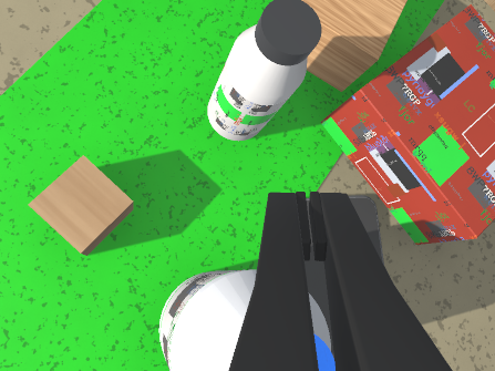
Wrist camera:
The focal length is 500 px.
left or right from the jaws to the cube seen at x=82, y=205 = left
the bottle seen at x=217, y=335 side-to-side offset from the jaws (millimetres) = 29 to the left
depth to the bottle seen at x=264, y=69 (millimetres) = 251
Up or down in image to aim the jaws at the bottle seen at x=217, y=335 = down
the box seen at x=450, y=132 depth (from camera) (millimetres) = 320
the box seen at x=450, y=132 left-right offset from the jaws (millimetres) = 107 to the right
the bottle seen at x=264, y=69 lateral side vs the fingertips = left
